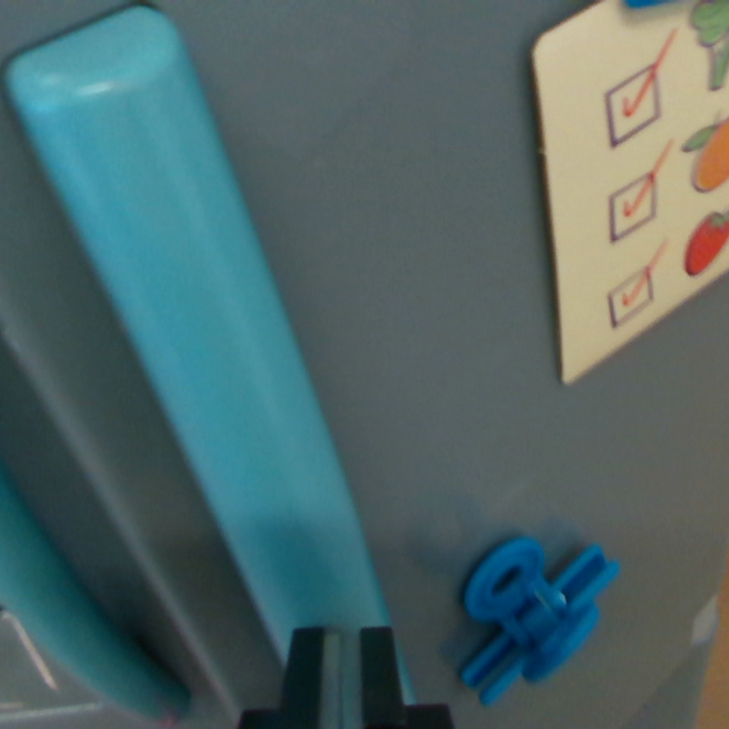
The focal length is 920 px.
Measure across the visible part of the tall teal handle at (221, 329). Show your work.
True size ≈ 1.9 cm
Edge pixels: (145, 366), (279, 302)
Size in pixels = √((279 - 145)² + (366 - 302)²) = 148 px
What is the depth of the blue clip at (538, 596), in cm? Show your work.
True size ≈ 4.4 cm
Edge pixels: (462, 673), (586, 549)
Size in pixels = √((586 - 462)² + (673 - 549)²) = 175 px
Distance from the camera = focal length × true size / size in pixels = 920 × 4.4 / 175 = 23.1 cm
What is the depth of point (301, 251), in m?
0.135
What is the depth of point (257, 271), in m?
0.118
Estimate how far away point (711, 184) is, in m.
0.185
